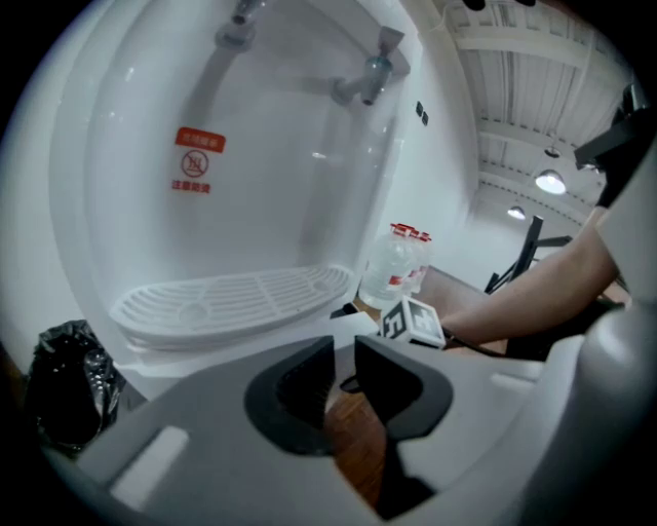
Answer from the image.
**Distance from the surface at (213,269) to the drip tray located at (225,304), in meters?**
0.037

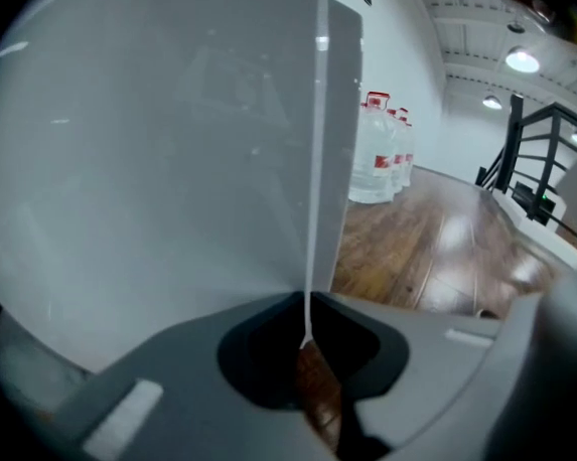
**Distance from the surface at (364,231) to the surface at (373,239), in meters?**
0.052

